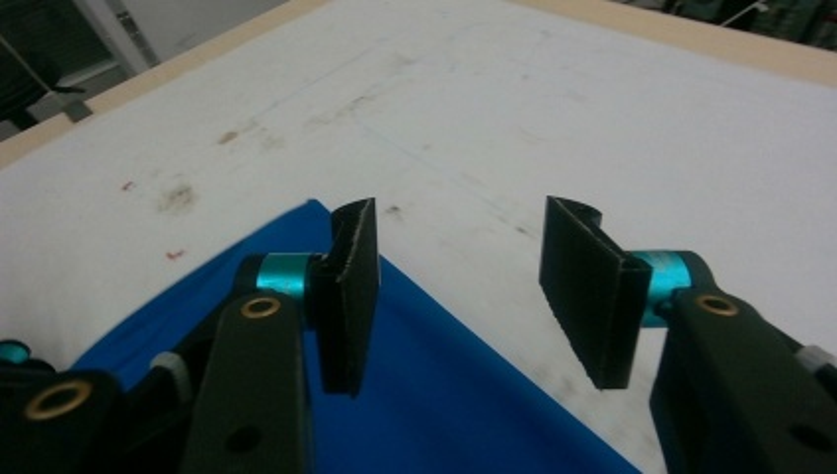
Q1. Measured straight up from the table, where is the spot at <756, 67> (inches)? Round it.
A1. 0 inches

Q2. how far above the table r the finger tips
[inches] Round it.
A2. 4 inches

